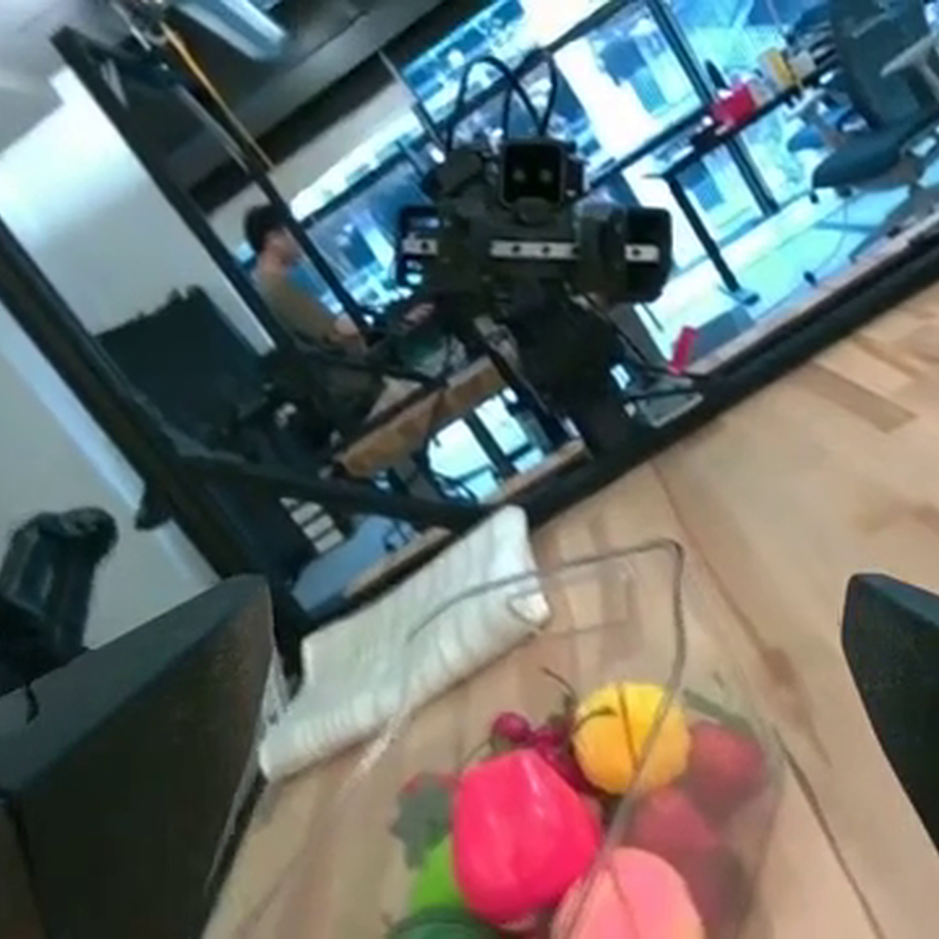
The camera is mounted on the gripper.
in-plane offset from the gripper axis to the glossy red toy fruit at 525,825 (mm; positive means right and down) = -3, 177
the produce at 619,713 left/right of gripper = right
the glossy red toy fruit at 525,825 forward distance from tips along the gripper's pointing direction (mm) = 148
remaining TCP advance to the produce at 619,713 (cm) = 19
